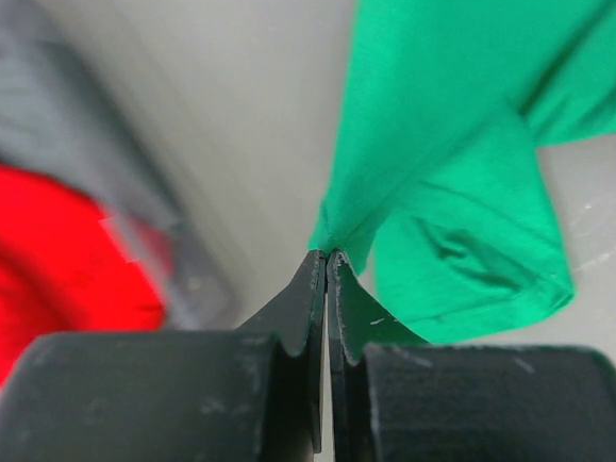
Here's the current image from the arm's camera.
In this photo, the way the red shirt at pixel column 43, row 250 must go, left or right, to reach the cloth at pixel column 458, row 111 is right.
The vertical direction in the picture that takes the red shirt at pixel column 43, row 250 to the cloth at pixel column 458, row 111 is up.
